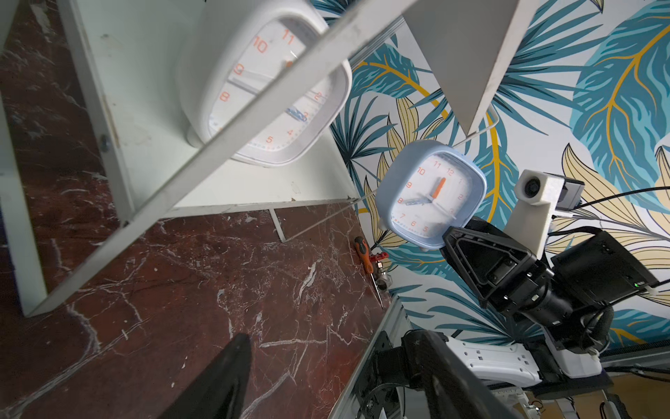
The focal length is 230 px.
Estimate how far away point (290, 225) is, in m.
0.466
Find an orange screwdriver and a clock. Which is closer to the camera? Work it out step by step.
Orange screwdriver: at (361, 246), depth ≈ 65.9 cm
Clock: at (431, 191), depth ≈ 23.1 cm
Compare the depths: 23.1 < 65.9
Answer: clock
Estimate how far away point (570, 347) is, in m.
0.290
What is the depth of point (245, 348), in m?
0.088
